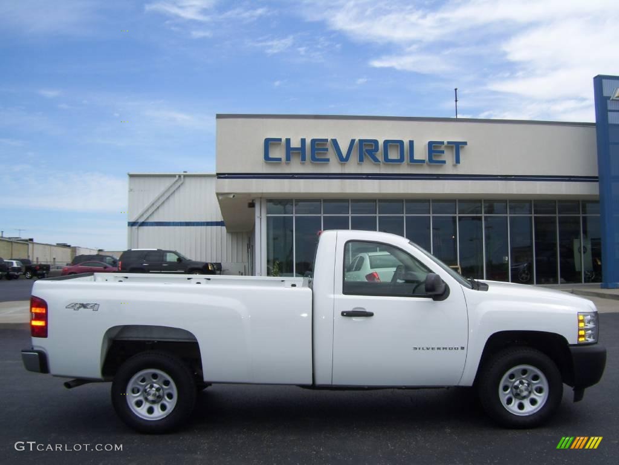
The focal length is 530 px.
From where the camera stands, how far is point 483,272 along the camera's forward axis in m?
20.0

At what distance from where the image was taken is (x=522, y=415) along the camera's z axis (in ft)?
16.5

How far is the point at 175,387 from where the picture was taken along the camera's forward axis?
5.00 m

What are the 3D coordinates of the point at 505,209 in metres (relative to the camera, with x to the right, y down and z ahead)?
(7.49, -0.89, 20.34)

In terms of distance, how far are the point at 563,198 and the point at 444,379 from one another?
58.4 feet

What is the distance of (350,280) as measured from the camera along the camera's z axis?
5129mm

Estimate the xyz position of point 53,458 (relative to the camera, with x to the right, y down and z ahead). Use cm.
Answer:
(-216, 191, 450)

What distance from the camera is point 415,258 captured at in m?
5.18

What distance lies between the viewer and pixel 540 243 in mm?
20438

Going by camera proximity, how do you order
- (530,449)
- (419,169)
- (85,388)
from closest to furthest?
1. (530,449)
2. (85,388)
3. (419,169)

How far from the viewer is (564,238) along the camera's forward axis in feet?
67.9

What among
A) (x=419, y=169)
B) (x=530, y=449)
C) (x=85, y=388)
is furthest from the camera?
(x=419, y=169)

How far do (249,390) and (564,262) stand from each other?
57.6ft

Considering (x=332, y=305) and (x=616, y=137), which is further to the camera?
(x=616, y=137)

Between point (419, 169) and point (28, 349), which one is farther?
point (419, 169)

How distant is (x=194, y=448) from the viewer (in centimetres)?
468

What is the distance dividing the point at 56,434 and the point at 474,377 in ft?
13.2

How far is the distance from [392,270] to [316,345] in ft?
3.52

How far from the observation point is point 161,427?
4984 mm

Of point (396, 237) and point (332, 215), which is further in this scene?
point (332, 215)

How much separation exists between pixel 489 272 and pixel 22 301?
646 inches

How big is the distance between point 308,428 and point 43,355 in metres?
2.60

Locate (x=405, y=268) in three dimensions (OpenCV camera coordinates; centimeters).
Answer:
(93, 35, 519)
